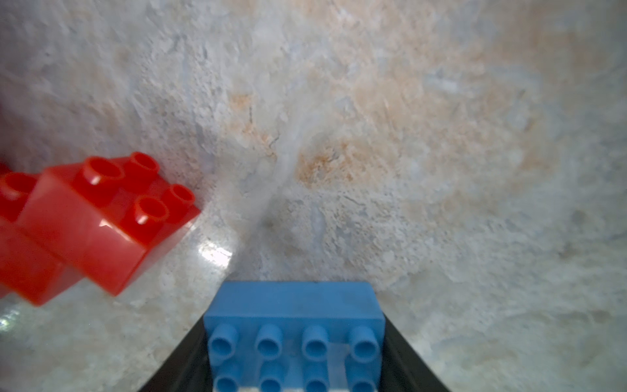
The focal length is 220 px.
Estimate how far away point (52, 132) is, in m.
0.085
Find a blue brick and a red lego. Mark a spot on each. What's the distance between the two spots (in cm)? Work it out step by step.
Blue brick: at (292, 334), depth ≈ 7.5 cm
Red lego: at (103, 211), depth ≈ 5.9 cm
Offset across the image ≈ 6.4 cm
Depth offset = 7.5 - 5.9 = 1.6 cm
Total distance = √(offset across the image² + depth offset²) = √(6.4² + 1.6²) = 6.6 cm
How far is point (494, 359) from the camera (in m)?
0.101
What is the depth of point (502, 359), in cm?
10.1
